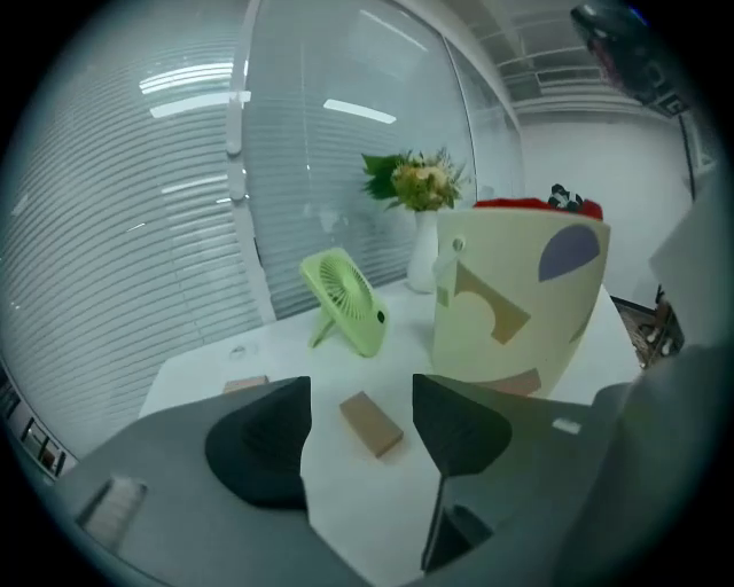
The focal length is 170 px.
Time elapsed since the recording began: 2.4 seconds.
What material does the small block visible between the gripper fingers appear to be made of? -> The block appears to be made of wood.
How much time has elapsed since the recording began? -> The elapsed time since the recording began is 2.4 seconds.
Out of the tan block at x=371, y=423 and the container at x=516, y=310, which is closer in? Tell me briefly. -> The container is the nearer one.
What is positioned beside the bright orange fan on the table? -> The fan is light green rather than orange, and a cream-coloured tub with patterned shapes stands to its right.
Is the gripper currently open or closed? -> The gripper is open, with a clear gap between its two fingers.
